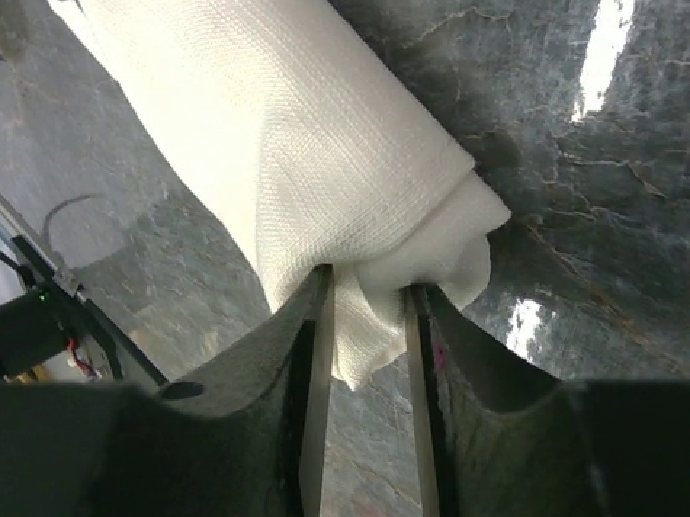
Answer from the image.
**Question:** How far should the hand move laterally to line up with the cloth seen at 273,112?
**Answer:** left 2.2 cm

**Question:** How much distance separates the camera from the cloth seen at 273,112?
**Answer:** 13.3 cm

